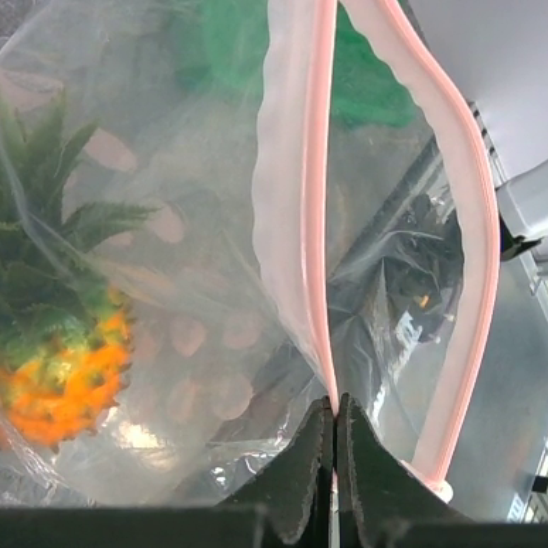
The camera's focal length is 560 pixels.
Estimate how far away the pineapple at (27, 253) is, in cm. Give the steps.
Physical size ~ 20.7 cm
Opposite edges: (19, 116), (40, 445)
Apparent size = sqrt((40 - 19)**2 + (445 - 116)**2) = 330 px
Distance from the camera = focal length * physical size / apparent size = 560 * 20.7 / 330 = 35.1 cm
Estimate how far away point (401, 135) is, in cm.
65.1
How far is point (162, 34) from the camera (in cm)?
41.8
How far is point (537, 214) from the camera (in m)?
0.49
